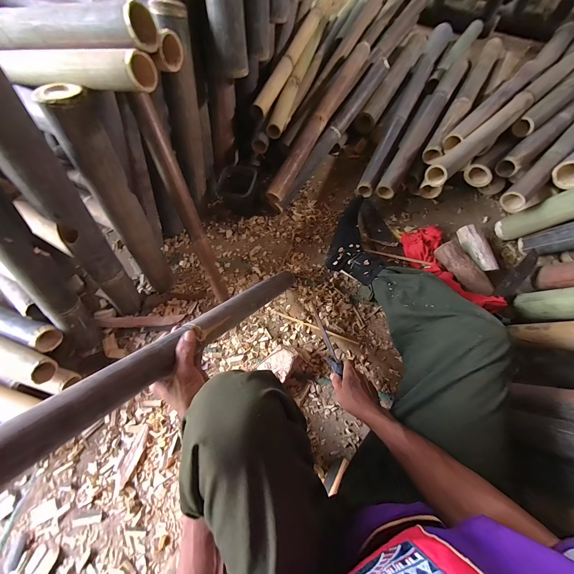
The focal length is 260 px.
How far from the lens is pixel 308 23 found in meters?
0.953

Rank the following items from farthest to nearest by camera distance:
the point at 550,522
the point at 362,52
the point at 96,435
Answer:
1. the point at 362,52
2. the point at 96,435
3. the point at 550,522

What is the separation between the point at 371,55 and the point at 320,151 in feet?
1.338

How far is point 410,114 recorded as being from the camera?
887 millimetres

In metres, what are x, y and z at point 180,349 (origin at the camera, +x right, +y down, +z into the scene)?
(-0.162, 0.096, 0.396)

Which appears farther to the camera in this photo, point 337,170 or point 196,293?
point 337,170

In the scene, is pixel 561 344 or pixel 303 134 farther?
pixel 303 134

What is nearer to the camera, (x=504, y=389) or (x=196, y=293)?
(x=504, y=389)

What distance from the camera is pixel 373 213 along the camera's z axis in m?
0.852

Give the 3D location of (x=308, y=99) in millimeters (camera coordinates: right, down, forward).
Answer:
(74, -641, 892)

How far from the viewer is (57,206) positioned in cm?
45.7

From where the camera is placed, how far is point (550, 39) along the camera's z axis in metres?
1.118

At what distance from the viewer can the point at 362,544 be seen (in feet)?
1.041

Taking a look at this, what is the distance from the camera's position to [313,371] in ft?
2.241

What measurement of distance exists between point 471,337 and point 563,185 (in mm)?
574

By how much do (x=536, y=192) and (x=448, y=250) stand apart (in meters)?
0.278

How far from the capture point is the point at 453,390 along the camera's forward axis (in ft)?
1.404

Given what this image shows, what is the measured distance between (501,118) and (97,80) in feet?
2.939

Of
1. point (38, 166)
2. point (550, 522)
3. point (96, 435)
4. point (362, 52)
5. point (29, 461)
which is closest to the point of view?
point (29, 461)

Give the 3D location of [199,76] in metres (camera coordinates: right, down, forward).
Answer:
(-0.238, -0.572, 0.709)

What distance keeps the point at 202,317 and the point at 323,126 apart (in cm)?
74.6

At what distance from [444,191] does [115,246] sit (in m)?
1.109

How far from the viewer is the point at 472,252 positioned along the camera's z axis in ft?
2.423
